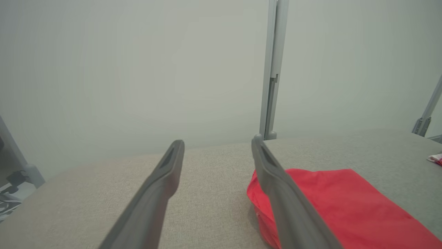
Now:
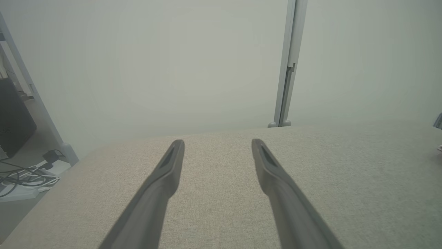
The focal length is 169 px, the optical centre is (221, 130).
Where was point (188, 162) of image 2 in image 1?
hidden
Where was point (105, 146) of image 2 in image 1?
[69, 170]
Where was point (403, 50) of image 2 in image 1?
[381, 60]
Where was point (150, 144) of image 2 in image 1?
[121, 167]
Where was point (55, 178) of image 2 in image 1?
[19, 204]
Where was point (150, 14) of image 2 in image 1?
[124, 22]
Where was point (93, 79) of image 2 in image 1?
[60, 92]
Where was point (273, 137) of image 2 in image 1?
hidden
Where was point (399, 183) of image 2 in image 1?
[396, 202]
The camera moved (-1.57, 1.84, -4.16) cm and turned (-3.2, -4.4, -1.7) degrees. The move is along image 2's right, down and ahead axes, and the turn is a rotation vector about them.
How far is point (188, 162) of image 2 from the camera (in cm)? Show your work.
Match in image 1: hidden, so can't triangulate
Estimated depth ≈ 36.7 cm
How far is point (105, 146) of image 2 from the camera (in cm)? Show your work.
Match in image 1: (69, 170)
Lens distortion: too large to triangulate
Estimated depth ≈ 46.9 cm
